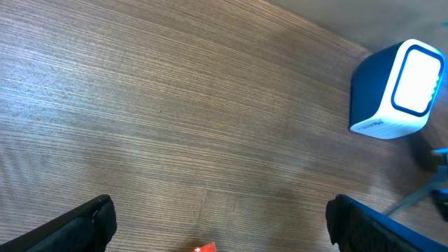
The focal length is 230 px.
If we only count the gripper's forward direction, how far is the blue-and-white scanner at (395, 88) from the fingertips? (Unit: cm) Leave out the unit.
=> 21.2
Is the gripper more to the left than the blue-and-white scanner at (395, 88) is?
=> Yes
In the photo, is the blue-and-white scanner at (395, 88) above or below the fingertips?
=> Above
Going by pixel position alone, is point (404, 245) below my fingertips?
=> Yes
